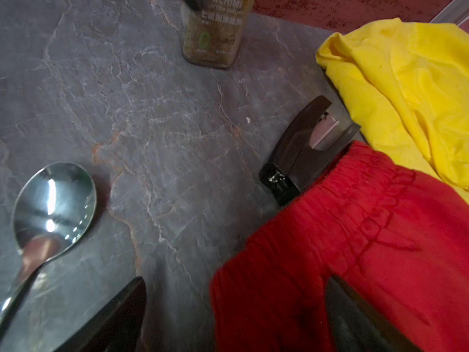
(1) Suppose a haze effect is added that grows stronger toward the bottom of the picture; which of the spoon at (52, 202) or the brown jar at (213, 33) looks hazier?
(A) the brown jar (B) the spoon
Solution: (B) the spoon
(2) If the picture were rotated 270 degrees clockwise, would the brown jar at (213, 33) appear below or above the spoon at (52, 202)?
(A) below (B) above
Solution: (B) above
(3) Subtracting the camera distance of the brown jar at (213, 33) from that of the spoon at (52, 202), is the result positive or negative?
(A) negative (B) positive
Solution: (A) negative
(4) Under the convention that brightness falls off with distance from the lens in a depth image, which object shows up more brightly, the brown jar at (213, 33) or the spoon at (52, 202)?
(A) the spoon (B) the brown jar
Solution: (A) the spoon
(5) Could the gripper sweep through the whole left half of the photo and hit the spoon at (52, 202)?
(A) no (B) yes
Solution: (B) yes
